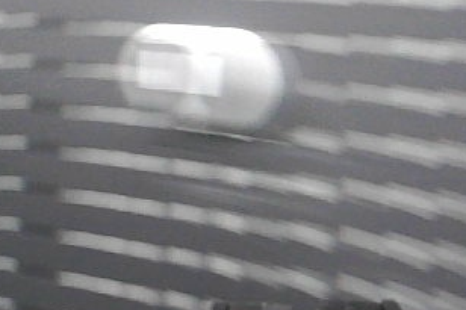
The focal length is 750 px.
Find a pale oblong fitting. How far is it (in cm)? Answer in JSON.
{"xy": [201, 74], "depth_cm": 23.1}
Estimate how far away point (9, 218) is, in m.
0.302
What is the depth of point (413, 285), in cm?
24.5
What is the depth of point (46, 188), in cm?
29.6
